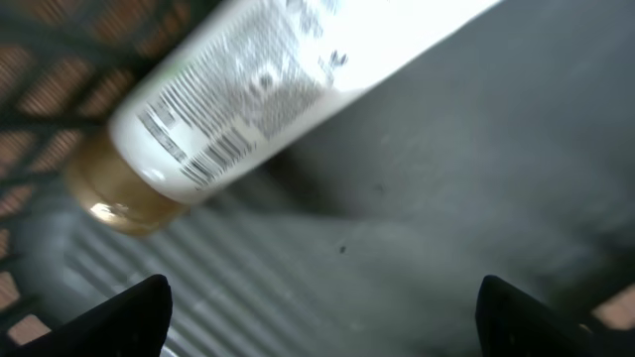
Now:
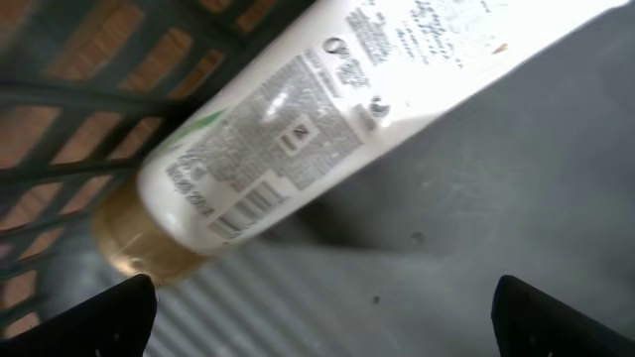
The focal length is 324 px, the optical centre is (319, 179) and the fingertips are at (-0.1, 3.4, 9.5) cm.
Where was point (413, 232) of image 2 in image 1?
[375, 184]
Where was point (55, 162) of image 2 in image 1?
[24, 111]
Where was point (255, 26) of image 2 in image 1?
out of view
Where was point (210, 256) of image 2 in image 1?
[184, 204]
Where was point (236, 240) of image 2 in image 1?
[209, 186]
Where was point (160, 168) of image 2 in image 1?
[132, 113]
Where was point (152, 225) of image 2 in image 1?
[128, 171]
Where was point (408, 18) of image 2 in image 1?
out of view
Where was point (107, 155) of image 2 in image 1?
[75, 108]
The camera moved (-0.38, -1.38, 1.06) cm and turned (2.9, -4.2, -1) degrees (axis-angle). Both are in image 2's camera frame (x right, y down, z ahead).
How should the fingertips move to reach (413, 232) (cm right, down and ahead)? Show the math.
Match in image 1: (375, 184)
Lens distortion: small
With the camera's turn undone = (375, 184) rotated by (-2.9, 4.2, 1) degrees = (400, 202)
Disparity in y = 202 - 232 = -30 px
Pixels from centre = 202 - 179 = 23 px
Depth = (focal length * move down - pixels from centre * move ahead) / disparity = (324 * (-1.38) - 23 * 1.06) / (-30) = (-447.12 - 24.38) / (-30) = -471.5 / (-30) = 15.7 cm
Right of the camera = (x - centre x) * depth / focal length = (413 - 319) * 15.7 / 324 = 4.6 cm
Down from the camera = (y - centre y) * depth / focal length = (232 - 179) * 15.7 / 324 = 2.6 cm
From the fingertips = (right, down, depth) - fingertips = (4.6, 2.6, 15.7) - (-0.1, 3.4, 9.5) = (4.7, -0.8, 6.2) cm
Would the fingertips close on that exact spot? no
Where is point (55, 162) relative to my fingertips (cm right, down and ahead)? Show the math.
Match in image 1: (24, 111)
Lens distortion: small
With the camera's turn undone = (24, 111) rotated by (-2.9, 4.2, 1) degrees = (68, 127)
Disparity in y = 127 - 162 = -35 px
Pixels from centre = 127 - 179 = -52 px
Depth = (focal length * move down - pixels from centre * move ahead) / disparity = (324 * (-1.38) - (-52) * 1.06) / (-35) = (-447.12 - (-55.12)) / (-35) = -392 / (-35) = 11.2 cm
Right of the camera: about -9.3 cm
Down from the camera: about -0.6 cm
From the fingertips = (right, down, depth) - fingertips = (-9.3, -0.6, 11.2) - (-0.1, 3.4, 9.5) = (-9.2, -4.0, 1.7) cm
Would the fingertips close on that exact spot? no
